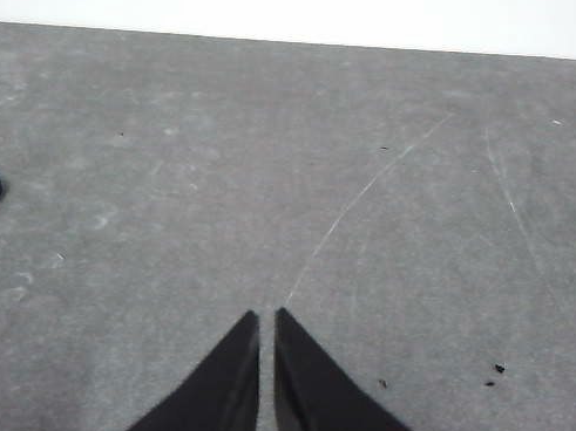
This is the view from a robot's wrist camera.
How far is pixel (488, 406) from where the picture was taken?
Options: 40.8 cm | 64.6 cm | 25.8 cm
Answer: 25.8 cm
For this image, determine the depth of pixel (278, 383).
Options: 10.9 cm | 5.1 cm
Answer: 10.9 cm
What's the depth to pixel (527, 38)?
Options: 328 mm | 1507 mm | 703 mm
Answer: 703 mm
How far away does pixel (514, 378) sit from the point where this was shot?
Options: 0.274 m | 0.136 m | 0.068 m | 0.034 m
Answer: 0.274 m
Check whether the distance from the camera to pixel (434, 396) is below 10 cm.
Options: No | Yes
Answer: No
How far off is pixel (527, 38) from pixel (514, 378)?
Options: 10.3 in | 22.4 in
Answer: 22.4 in
